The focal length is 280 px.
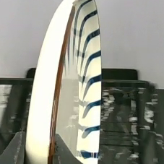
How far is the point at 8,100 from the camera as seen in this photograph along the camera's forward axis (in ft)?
2.41

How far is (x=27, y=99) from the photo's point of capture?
72.9 cm

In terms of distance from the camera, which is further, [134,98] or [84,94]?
[134,98]

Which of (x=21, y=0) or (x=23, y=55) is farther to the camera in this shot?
(x=23, y=55)

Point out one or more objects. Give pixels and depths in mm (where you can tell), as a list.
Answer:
- rack (130, 120): 710 mm
- plate (68, 77)

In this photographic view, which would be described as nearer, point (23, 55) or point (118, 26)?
point (118, 26)

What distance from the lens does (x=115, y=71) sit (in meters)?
0.73

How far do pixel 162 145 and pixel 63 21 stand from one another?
0.58m

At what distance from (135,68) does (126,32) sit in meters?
0.12

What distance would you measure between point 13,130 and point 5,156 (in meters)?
0.59

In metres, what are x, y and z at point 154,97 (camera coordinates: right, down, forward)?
(0.184, 0.042, 0.755)

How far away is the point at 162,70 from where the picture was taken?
2.366ft

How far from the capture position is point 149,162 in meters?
0.64

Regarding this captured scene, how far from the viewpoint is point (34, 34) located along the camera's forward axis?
0.65 m

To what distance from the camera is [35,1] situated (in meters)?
0.58

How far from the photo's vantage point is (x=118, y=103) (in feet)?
2.45

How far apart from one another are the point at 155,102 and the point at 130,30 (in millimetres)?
215

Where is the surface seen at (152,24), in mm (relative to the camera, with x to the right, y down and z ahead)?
(143, -119, 616)
